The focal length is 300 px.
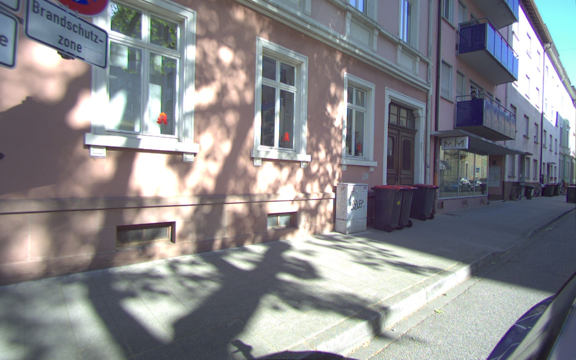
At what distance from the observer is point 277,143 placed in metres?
5.97

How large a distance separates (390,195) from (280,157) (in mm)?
3038

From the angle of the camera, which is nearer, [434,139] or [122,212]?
[122,212]

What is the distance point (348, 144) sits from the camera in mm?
7870

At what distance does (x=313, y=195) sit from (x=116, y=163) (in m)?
3.73

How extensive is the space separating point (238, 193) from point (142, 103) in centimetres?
199

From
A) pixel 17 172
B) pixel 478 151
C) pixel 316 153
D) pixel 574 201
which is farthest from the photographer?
pixel 574 201

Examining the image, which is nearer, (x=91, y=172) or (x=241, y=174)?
(x=91, y=172)

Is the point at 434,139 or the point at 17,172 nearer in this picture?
the point at 17,172

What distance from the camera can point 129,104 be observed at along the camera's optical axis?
15.0 ft

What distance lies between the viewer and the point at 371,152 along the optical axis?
25.8ft

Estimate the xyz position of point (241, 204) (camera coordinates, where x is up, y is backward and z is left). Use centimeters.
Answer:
(-47, -515, 73)

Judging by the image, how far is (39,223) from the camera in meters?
3.36

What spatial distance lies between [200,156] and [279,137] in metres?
2.37

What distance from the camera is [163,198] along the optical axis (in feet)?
13.9

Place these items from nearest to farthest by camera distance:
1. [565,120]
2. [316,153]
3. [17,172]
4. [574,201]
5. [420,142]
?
[17,172], [316,153], [420,142], [574,201], [565,120]

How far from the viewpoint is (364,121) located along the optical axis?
7946 millimetres

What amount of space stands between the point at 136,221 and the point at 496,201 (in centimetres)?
1705

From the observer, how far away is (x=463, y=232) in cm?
749

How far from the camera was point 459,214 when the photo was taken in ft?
33.6

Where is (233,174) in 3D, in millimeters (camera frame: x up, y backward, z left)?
(29, -5102, 865)

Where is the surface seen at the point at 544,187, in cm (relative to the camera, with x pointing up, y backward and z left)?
(-82, -2347, -2049)

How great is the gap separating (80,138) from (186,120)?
55.3 inches
